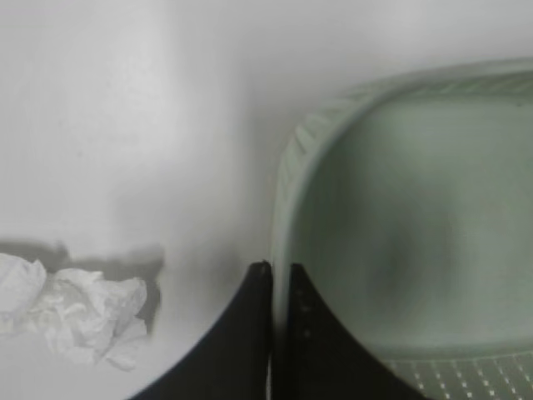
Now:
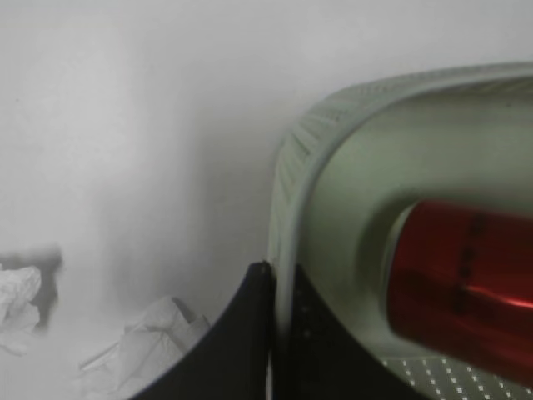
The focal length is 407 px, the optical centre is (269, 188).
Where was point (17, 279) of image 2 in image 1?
[122, 292]
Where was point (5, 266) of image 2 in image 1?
[106, 274]
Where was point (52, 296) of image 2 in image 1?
[156, 300]
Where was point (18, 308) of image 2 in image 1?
[125, 324]
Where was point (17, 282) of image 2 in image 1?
[122, 295]
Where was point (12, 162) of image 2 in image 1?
[105, 154]
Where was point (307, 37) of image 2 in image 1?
out of view
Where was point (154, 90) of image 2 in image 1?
[263, 57]
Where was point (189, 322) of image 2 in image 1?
hidden
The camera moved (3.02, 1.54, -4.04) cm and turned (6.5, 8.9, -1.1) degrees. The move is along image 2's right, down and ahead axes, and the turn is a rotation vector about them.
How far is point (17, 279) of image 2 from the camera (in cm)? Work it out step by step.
In image 1: (122, 292)
Lens distortion: small
With the camera's turn undone = (122, 292) rotated by (-6.5, -8.9, 1.1) degrees = (35, 349)
Parallax in y = 349 − 279 = 70 px
Pixels from centre = 349 − 188 = 161 px
Depth = (focal length × move down − pixels from centre × move ahead) ÷ parallax = (407 × 1.54 − 161 × (-4.04)) ÷ 70 = (626.78 − (-650.44)) ÷ 70 = 1277.22 ÷ 70 = 18.2 cm
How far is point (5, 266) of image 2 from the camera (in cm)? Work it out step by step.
In image 1: (106, 274)
Lens distortion: small
With the camera's turn undone = (106, 274) rotated by (-6.5, -8.9, 1.1) degrees = (18, 329)
Parallax in y = 329 − 266 = 63 px
Pixels from centre = 329 − 188 = 141 px
Depth = (focal length × move down − pixels from centre × move ahead) ÷ parallax = (407 × 1.54 − 141 × (-4.04)) ÷ 63 = (626.78 − (-569.64)) ÷ 63 = 1196.42 ÷ 63 = 19.0 cm
